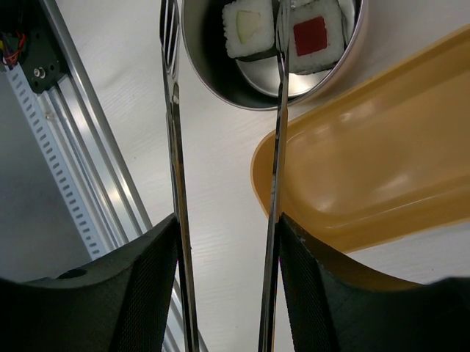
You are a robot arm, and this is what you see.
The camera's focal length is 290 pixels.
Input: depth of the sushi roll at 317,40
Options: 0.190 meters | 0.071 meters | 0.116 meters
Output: 0.190 meters
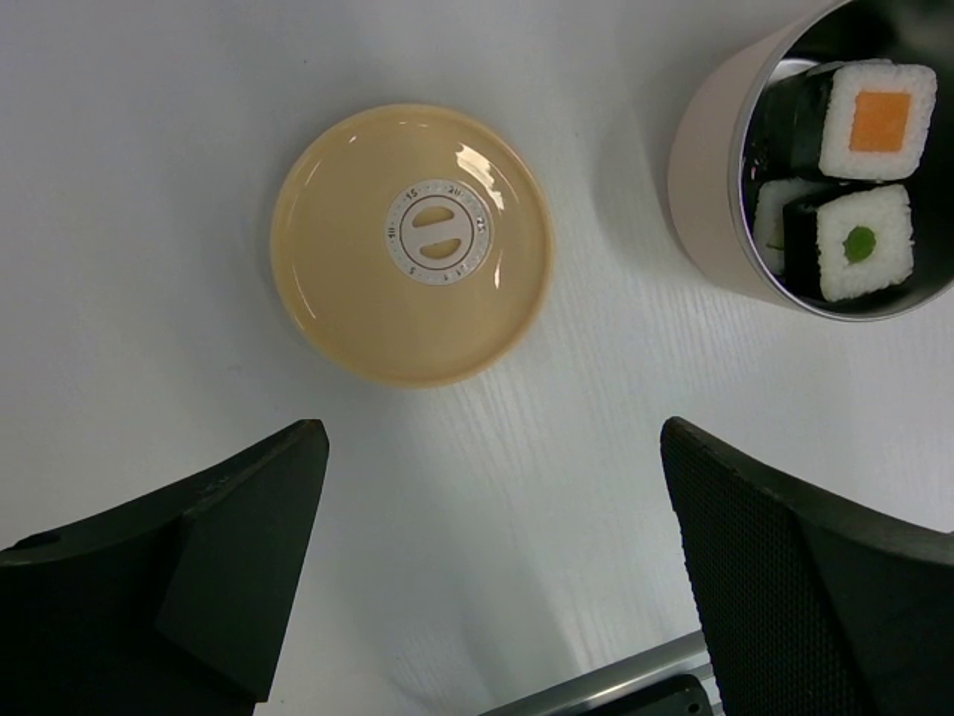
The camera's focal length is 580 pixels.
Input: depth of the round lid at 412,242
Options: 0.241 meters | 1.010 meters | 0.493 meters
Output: 0.241 meters
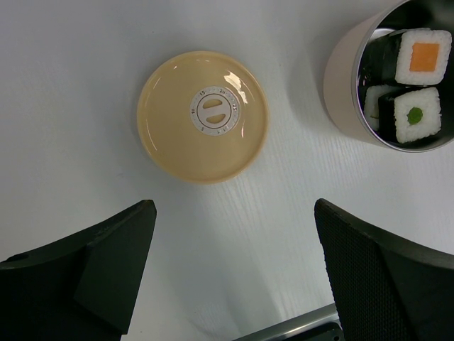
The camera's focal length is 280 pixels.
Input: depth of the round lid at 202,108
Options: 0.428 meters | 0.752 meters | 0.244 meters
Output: 0.244 meters
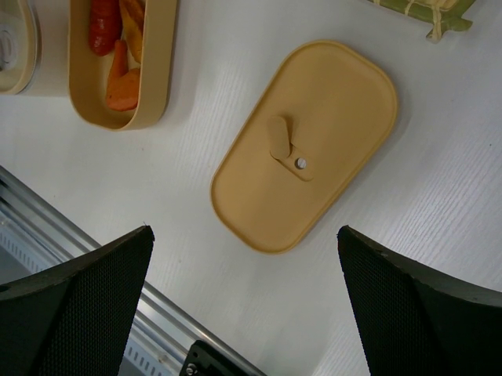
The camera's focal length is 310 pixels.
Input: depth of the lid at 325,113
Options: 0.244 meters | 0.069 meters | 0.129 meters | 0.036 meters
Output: 0.244 meters
